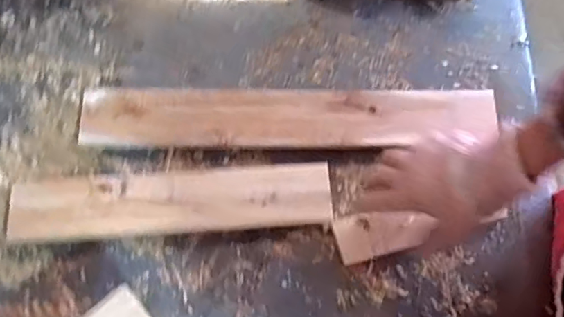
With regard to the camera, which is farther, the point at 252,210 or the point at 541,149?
the point at 252,210

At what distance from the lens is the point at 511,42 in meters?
0.66

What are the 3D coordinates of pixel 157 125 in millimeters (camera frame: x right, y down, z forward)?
(-147, -39, 620)

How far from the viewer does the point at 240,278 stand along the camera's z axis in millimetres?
584

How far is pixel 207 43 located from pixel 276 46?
0.09 m

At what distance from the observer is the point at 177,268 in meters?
0.58

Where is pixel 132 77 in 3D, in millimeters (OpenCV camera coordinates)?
(-191, -103, 668)

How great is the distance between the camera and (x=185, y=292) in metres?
0.58

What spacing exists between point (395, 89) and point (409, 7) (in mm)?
121

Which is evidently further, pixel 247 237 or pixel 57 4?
pixel 57 4

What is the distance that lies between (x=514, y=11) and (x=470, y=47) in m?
0.07

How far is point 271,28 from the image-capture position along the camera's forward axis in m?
0.69

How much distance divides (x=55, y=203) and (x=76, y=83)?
0.513 feet

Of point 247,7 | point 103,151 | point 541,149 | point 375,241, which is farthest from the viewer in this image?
point 247,7

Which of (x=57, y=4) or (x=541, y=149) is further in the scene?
(x=57, y=4)

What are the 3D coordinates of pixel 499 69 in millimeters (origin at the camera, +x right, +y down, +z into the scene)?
(272, -111, 652)

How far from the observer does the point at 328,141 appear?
0.62 m

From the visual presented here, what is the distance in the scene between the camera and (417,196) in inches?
19.60

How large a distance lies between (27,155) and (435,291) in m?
0.50

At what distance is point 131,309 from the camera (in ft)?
1.52

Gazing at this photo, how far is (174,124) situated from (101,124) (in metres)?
0.09

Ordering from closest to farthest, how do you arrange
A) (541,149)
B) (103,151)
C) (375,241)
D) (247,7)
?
1. (541,149)
2. (375,241)
3. (103,151)
4. (247,7)

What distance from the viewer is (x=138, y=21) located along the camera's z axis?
67.7cm
